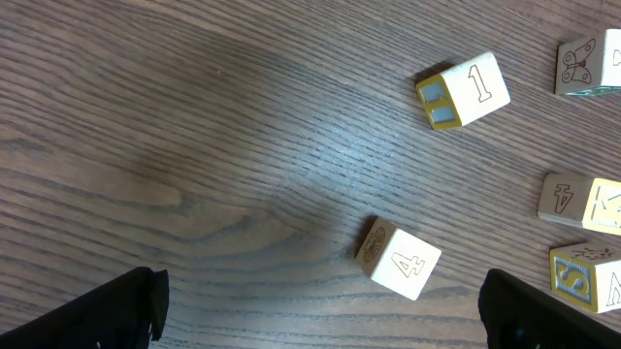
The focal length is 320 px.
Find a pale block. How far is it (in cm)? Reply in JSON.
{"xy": [398, 258], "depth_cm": 16.3}
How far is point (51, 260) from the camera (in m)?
0.167
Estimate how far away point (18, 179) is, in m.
0.162
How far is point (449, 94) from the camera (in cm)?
16.2
